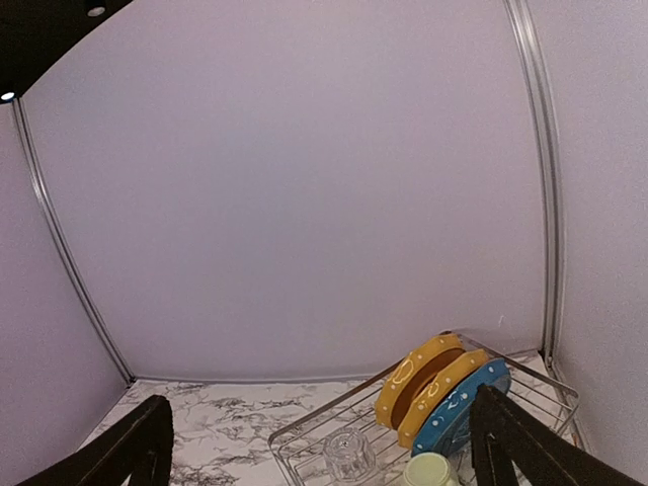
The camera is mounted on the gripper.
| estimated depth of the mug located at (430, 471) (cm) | 34.8 |
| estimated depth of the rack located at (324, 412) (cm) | 66.5 |
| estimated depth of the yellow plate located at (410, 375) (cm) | 46.0 |
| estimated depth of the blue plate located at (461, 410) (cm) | 37.3 |
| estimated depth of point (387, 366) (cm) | 73.3 |
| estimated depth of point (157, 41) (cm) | 57.5 |
